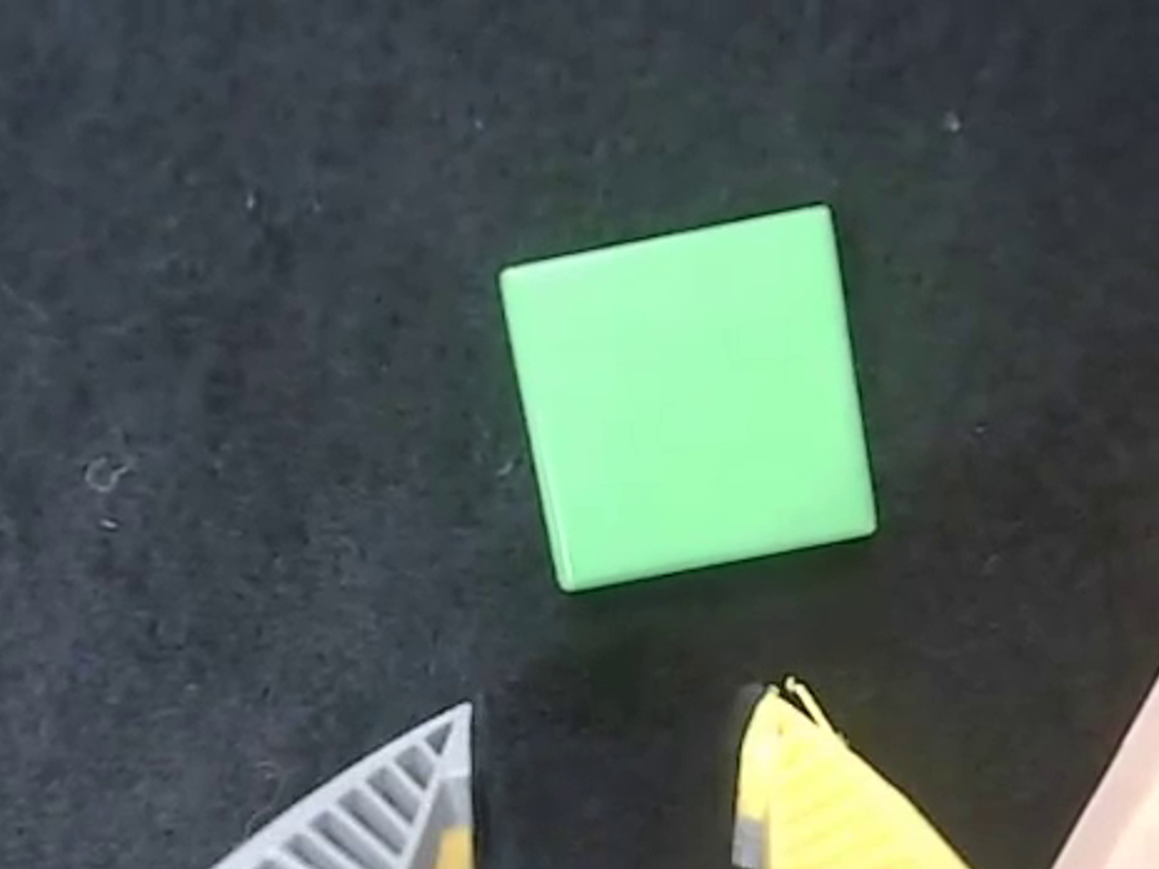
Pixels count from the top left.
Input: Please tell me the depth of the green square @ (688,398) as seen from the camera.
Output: 4.7in
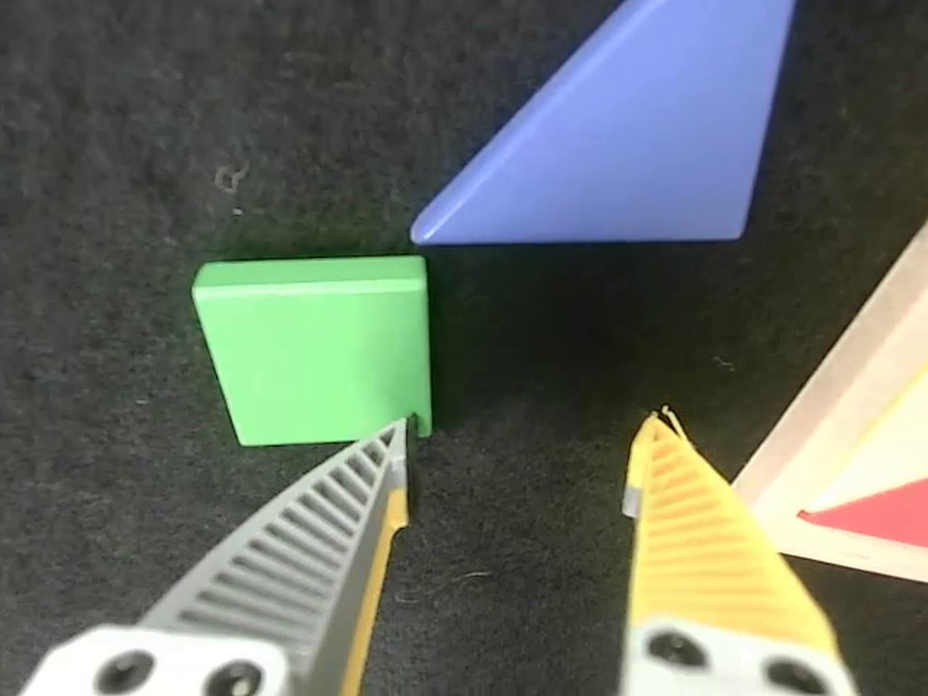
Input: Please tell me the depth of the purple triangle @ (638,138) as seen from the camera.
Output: 3.5in
